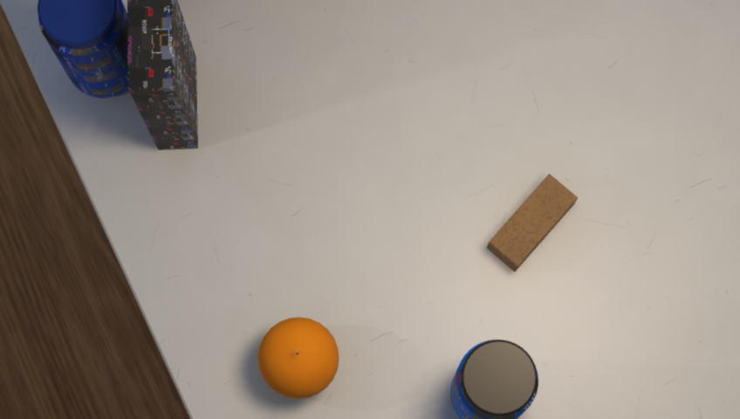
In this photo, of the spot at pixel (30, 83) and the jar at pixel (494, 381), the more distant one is the spot at pixel (30, 83).
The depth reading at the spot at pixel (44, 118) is 7.0 ft.
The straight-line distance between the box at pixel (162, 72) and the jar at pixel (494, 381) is 1.2 ft.
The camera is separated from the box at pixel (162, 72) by 4.2 ft.
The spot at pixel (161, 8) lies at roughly 4.3 ft from the camera.
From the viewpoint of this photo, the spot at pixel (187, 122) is 4.5 ft away.
